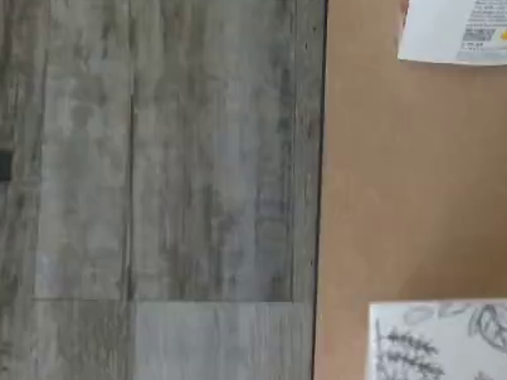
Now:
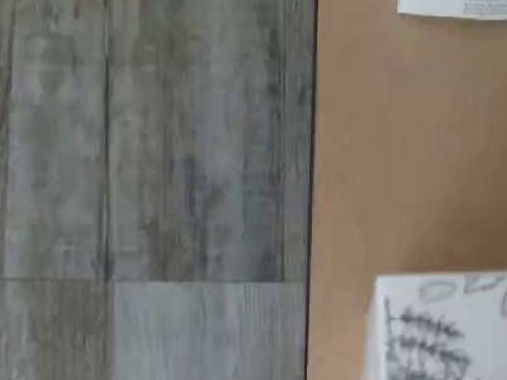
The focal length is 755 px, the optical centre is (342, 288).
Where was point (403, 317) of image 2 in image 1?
[390, 336]
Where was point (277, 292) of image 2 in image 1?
[286, 311]
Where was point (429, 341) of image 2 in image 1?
[411, 355]
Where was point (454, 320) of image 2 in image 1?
[431, 338]
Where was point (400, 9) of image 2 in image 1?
[400, 56]
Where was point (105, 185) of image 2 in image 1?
[128, 212]
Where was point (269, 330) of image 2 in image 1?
[279, 347]
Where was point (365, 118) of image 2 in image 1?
[368, 155]
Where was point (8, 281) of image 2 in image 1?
[38, 301]
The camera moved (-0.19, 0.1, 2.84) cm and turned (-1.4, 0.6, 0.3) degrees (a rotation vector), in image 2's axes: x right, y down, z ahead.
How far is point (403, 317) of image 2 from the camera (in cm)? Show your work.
Same point in image 1: (390, 336)
Lens distortion: small
With the camera's turn undone = (390, 336) rotated by (1.4, -0.6, -0.3) degrees = (382, 317)
Parallax in x = 382 - 403 = -21 px
Pixels from centre = 382 - 342 = 40 px
Depth = (focal length * move right - pixels from centre * move ahead) / parallax = (755 * (-0.19) - 40 * 2.84) / (-21) = (-143.45 - 113.6) / (-21) = -257.05 / (-21) = 12.2 cm
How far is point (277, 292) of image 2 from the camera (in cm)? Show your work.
Same point in image 1: (286, 311)
Lens distortion: small
With the camera's turn undone = (286, 311) rotated by (1.4, -0.6, -0.3) degrees = (278, 293)
Parallax in x = 278 - 277 = 1 px, too small to triangulate
Depth by eye ~ 36.9 cm
